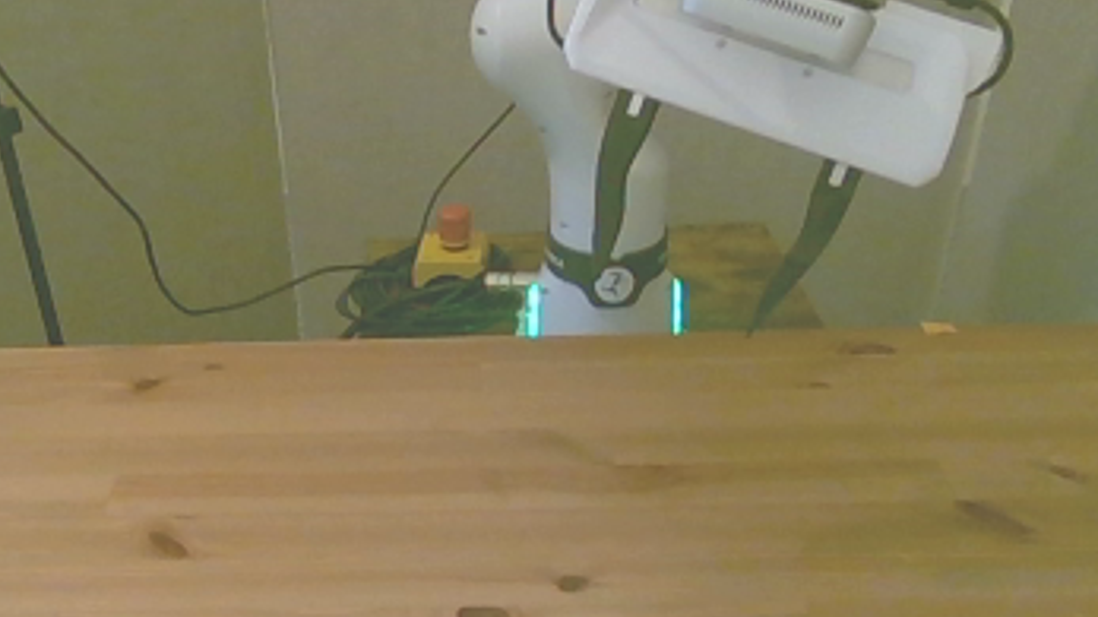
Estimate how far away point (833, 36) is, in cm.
59.9
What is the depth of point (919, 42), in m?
0.586
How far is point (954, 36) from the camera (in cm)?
58.1
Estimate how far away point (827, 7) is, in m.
0.589
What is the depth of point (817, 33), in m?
0.601
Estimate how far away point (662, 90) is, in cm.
62.6
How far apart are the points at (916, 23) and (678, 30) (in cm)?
11.1
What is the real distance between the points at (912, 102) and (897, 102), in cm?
0.7
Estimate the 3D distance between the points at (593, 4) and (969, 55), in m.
0.181
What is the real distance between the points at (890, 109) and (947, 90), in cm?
2.6
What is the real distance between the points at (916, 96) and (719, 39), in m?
0.097
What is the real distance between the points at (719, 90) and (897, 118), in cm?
8.5
